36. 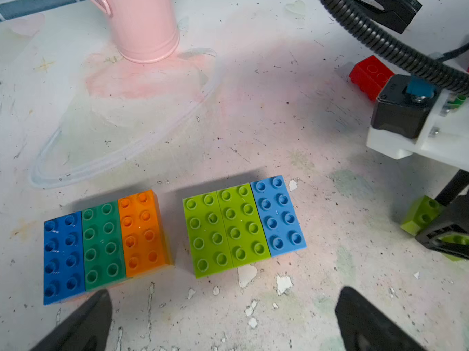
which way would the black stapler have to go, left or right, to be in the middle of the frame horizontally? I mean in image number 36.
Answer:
Left
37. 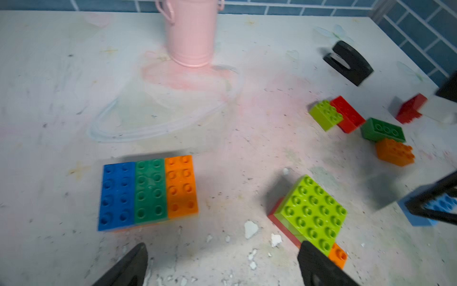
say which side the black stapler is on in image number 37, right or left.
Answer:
Right
